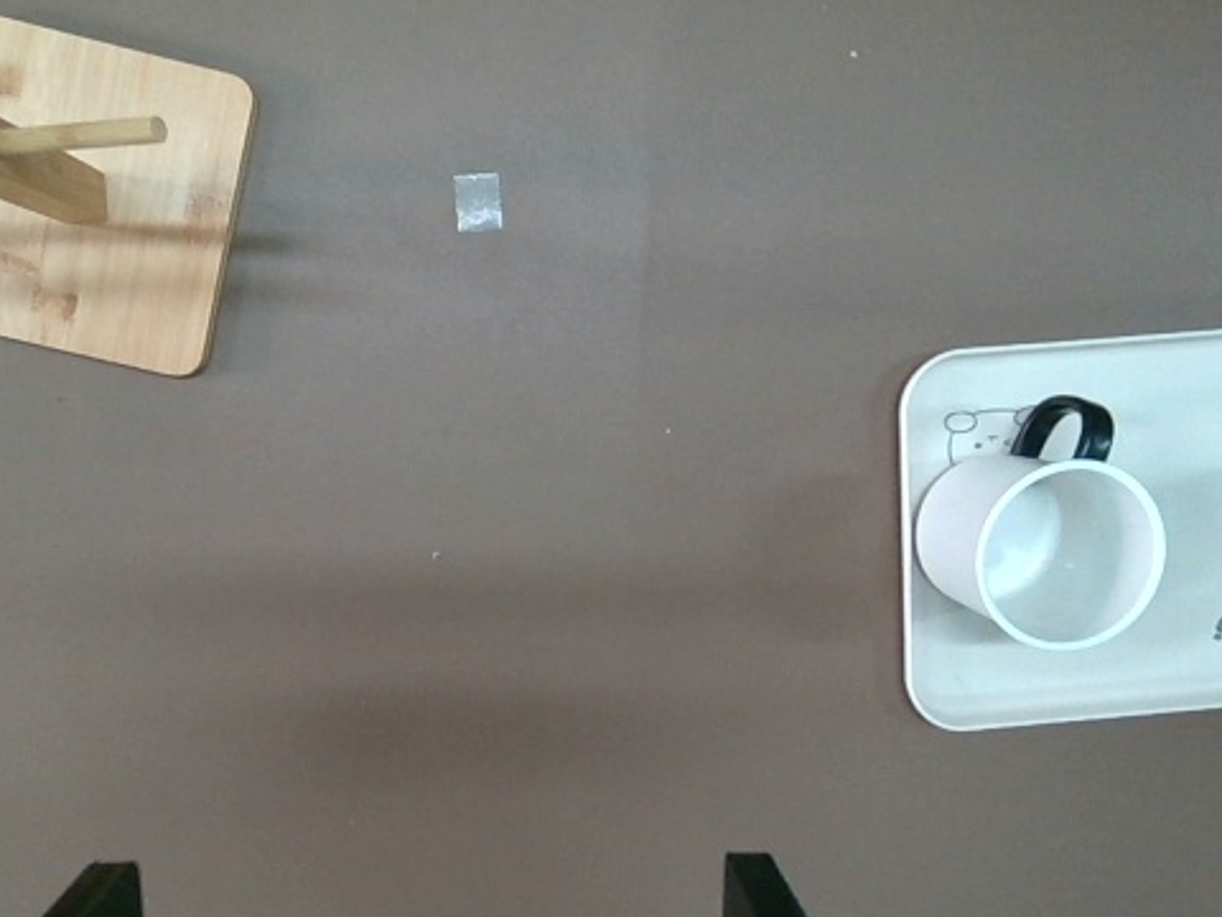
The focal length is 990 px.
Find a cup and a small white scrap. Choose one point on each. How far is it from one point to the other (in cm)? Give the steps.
Cup: pixel (1050, 548), depth ≈ 56.6 cm
Small white scrap: pixel (479, 215), depth ≈ 53.2 cm
Offset in the image plane ≈ 37.5 cm
Depth offset = 56.6 − 53.2 = 3.4 cm
Total distance = √(offset in the image plane² + depth offset²) = √(37.5² + 3.4²) = 37.7 cm
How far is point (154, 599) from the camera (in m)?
0.552
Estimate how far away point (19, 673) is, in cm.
55.5
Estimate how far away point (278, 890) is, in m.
0.576
